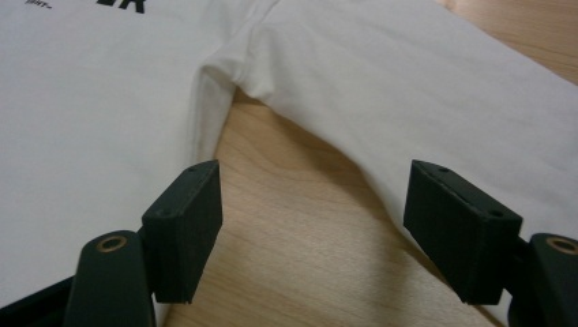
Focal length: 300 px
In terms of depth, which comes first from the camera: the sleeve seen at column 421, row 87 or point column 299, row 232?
Point column 299, row 232
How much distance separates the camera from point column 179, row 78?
15.7 cm
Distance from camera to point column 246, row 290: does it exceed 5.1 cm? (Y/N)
Y
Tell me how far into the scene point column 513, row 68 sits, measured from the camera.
15.6 cm
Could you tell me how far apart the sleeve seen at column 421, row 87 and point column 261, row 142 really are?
8.7 cm
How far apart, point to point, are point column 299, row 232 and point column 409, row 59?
11.4 cm
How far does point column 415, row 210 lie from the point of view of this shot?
8.8 cm
